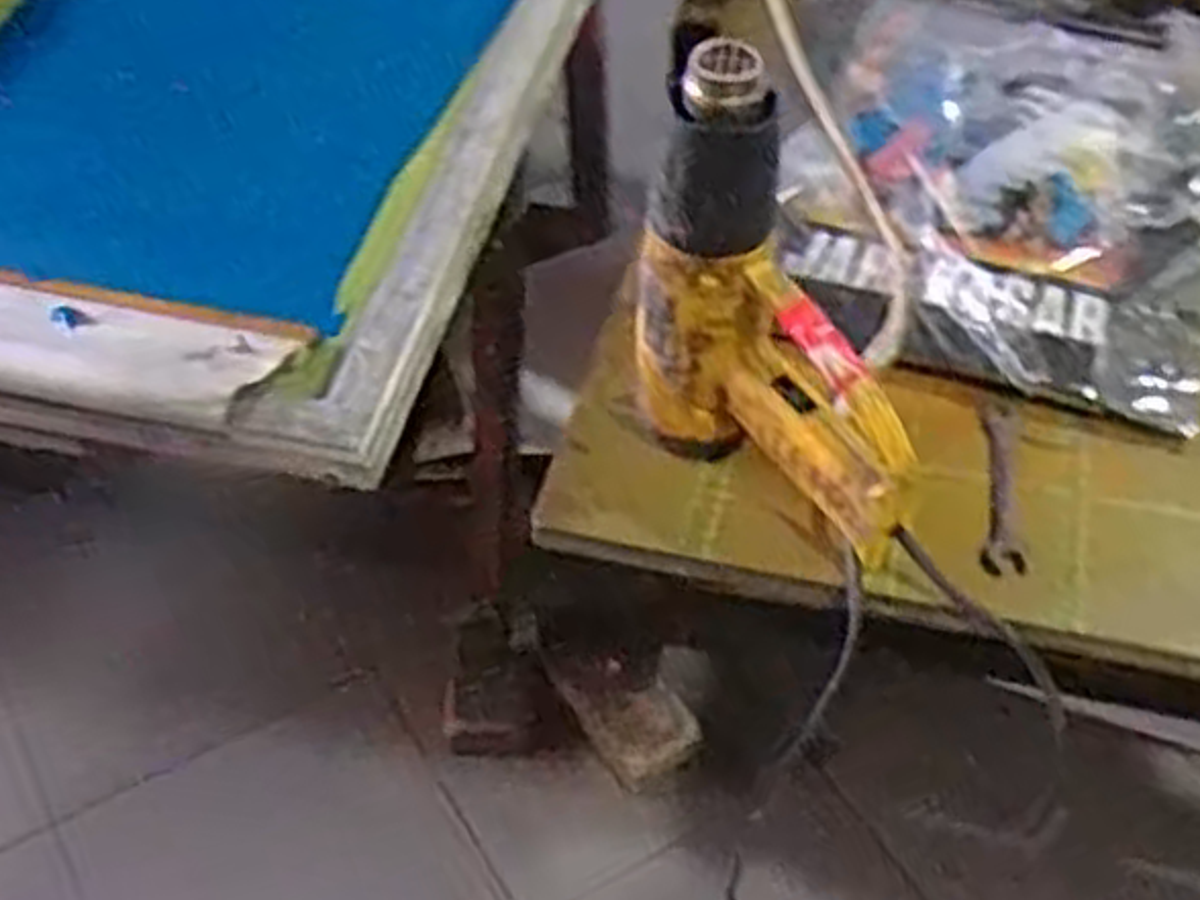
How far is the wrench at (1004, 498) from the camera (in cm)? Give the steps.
Opposite edges: (990, 398), (1002, 576)
Actual size across the view ≈ 10.3 cm
Size in the image = √((1002 - 990)² + (576 - 398)²) = 178 px
Focal length ≈ 1410 px
Distance from the camera = focal length · actual size / size in the image = 1410 · 10.3 / 178 = 81.6 cm
